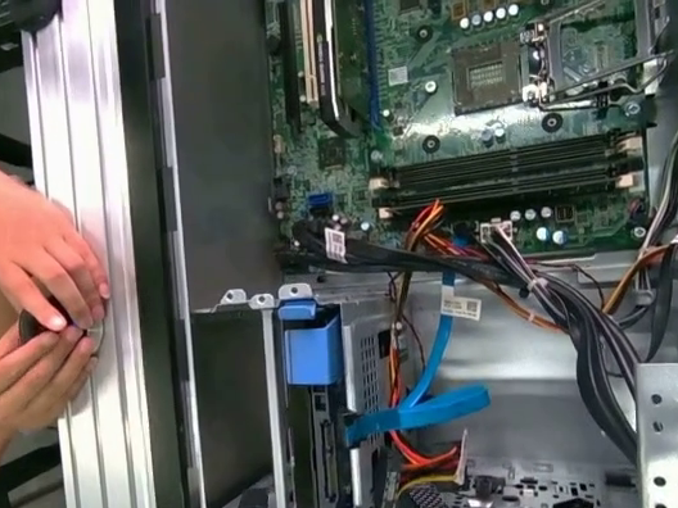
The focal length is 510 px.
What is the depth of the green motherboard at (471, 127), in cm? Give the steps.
True size ≈ 24.4 cm
Edge pixels: (274, 127), (643, 127)
Size in the image = 643 − 274 = 369 px
Distance = focal length × true size ÷ size in the image = 510 × 24.4 ÷ 369 = 33.7 cm
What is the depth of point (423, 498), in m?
0.143
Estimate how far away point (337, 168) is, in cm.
37.4
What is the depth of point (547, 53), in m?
0.308
